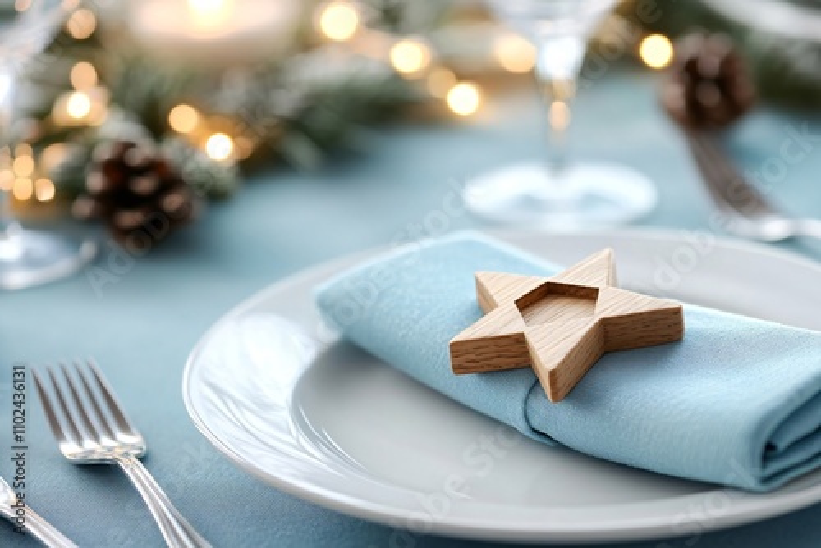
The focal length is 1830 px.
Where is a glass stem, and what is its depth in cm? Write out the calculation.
Pixel: (559, 89)
Edges: (555, 171), (560, 36)
Span in the image = sqrt((560 - 555)**2 + (171 - 36)**2) = 135 px
True span ~ 5.4 cm
Distance from the camera = focal length * true span / span in the image = 1830 * 5.4 / 135 = 73.2 cm
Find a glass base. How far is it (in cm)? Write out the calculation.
Pixel: (560, 196)
Edges: (465, 196), (657, 196)
Span in the image = 657 - 465 = 192 px
True span ~ 7.7 cm
Distance from the camera = focal length * true span / span in the image = 1830 * 7.7 / 192 = 73.4 cm
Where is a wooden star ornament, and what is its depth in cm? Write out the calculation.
Pixel: (560, 324)
Edges: (450, 342), (680, 307)
Span in the image = sqrt((680 - 450)**2 + (342 - 307)**2) = 233 px
True span ~ 6.8 cm
Distance from the camera = focal length * true span / span in the image = 1830 * 6.8 / 233 = 53.4 cm
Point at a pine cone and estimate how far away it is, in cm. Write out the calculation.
Pixel: (135, 194)
Edges: (89, 171), (189, 222)
Span in the image = sqrt((189 - 89)**2 + (222 - 171)**2) = 112 px
True span ~ 4.4 cm
Distance from the camera = focal length * true span / span in the image = 1830 * 4.4 / 112 = 71.9 cm
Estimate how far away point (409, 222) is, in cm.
71.6
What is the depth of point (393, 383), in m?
0.57
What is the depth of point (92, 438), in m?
0.57
